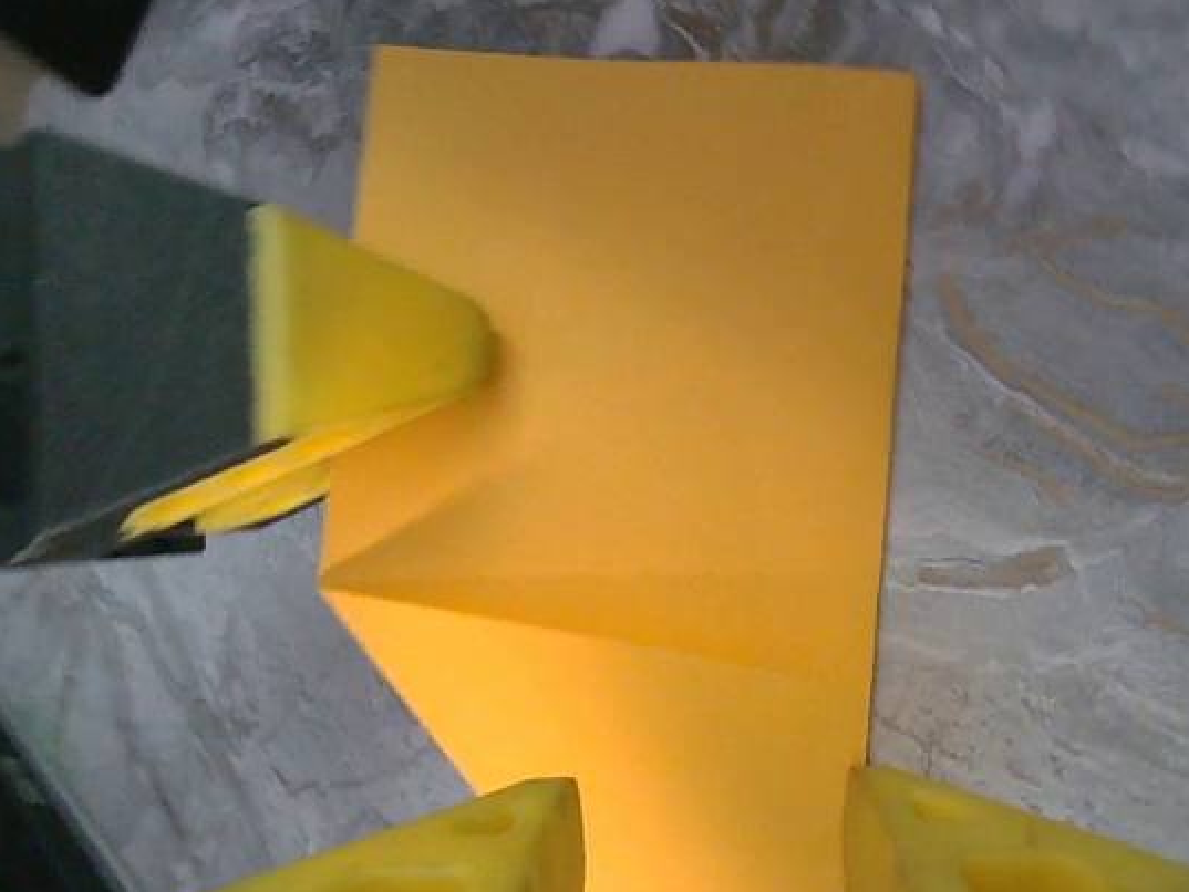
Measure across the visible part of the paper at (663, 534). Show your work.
True size ≈ 9.9 cm
Edges: (327, 507), (881, 553)
Apparent size = sqrt((881 - 327)^2 + (553 - 507)^2) = 556 px
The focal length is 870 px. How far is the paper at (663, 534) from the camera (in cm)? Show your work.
Distance from the camera = focal length * true size / apparent size = 870 * 9.9 / 556 = 15.5 cm
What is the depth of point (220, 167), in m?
0.321
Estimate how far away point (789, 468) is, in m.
0.151
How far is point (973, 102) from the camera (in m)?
0.146
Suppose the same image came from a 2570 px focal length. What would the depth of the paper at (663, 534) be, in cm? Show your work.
Distance from the camera = focal length * true size / apparent size = 2570 * 9.9 / 556 = 45.8 cm
